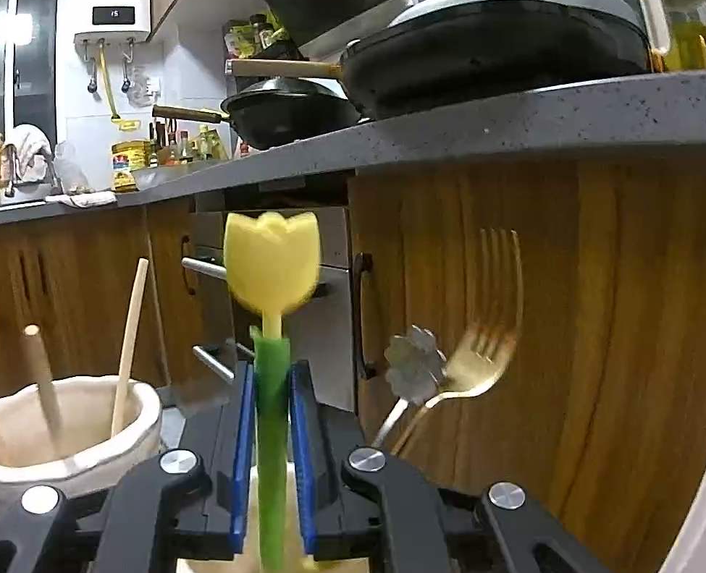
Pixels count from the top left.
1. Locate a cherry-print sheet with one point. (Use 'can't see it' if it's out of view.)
can't see it
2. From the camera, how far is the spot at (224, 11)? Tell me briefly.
1.500 metres.
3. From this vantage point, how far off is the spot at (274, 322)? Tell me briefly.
About 0.108 metres from the camera.
